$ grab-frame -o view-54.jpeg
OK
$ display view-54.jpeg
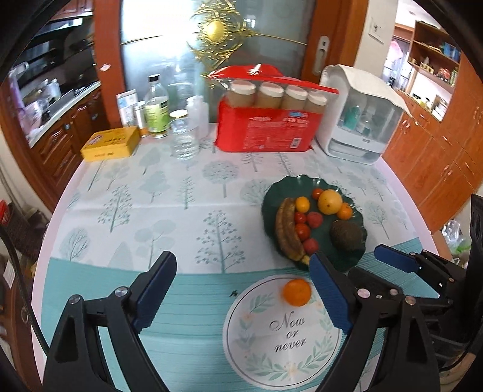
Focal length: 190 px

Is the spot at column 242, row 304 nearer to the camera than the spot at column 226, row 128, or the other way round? The spot at column 242, row 304.
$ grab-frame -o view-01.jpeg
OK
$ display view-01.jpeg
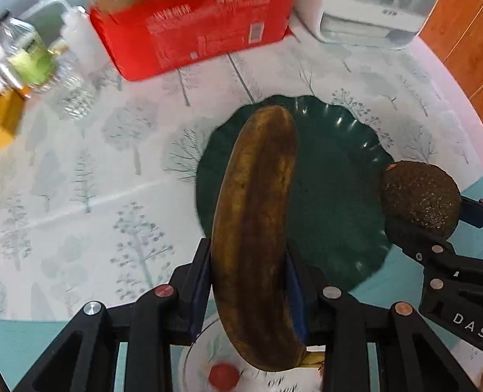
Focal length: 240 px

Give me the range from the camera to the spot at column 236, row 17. 26.3 cm.
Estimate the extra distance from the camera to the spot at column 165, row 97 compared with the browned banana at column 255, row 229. 21.5 cm.
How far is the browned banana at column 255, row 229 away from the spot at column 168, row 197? 19.5 cm.
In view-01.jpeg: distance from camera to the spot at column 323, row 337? 6.4 cm.
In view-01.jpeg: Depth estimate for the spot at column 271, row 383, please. 21.0 cm.
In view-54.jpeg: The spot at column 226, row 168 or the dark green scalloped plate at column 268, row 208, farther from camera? The spot at column 226, row 168.
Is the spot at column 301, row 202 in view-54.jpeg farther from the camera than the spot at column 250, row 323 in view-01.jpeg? Yes.
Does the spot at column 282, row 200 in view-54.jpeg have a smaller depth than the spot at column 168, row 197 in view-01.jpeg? No.
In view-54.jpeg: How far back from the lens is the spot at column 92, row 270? 24.8 cm.
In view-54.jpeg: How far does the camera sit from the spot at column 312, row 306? 26.3 cm.
